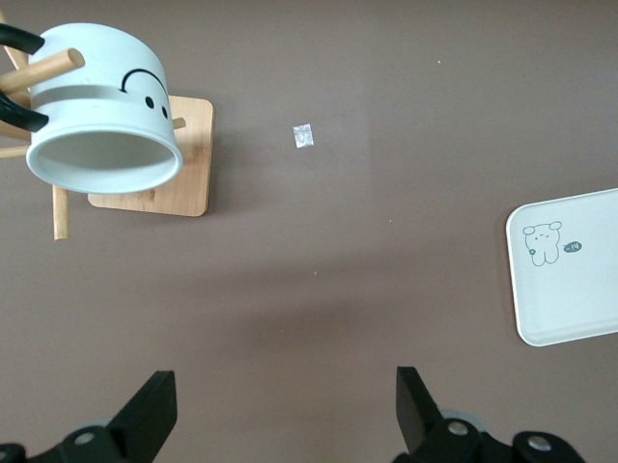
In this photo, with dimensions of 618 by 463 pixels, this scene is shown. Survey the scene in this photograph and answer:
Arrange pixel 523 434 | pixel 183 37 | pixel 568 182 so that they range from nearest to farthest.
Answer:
pixel 523 434
pixel 183 37
pixel 568 182

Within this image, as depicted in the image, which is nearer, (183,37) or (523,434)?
(523,434)

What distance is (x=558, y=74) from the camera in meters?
0.536

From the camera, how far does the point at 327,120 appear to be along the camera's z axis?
1.736 ft

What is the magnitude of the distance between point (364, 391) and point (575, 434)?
0.353m

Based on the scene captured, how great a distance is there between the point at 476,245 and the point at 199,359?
1.467 feet

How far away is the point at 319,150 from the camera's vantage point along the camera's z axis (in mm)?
533

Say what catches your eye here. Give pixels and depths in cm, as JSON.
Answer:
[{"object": "cup", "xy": [101, 106], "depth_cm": 23.2}, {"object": "small white scrap", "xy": [302, 136], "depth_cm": 53.0}, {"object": "tray", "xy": [570, 281], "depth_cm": 56.8}]

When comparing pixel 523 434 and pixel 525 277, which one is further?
pixel 525 277

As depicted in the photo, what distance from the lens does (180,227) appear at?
0.535m

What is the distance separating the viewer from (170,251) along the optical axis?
53.8 cm

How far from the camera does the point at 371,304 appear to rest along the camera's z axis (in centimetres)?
55.9

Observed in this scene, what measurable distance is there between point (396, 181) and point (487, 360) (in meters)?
0.312

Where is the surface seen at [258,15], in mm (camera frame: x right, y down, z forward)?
(-74, -303, 511)

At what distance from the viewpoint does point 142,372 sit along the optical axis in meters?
0.554

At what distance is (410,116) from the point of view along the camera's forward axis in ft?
1.751

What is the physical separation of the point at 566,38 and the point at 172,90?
22.20 inches

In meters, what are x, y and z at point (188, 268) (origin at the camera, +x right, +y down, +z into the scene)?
(-0.179, 0.048, 0.542)
